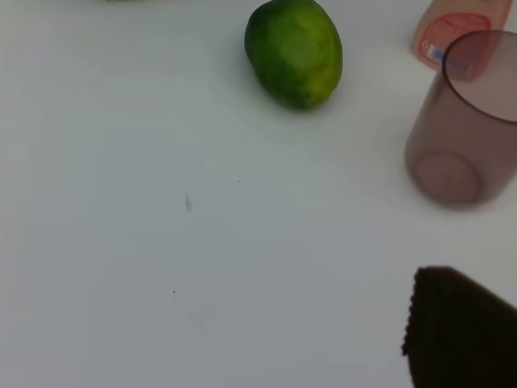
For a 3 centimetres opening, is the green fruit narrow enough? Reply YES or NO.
NO

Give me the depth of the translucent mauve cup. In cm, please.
About 37 centimetres from the camera.

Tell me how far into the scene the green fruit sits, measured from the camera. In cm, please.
That's 44 centimetres.

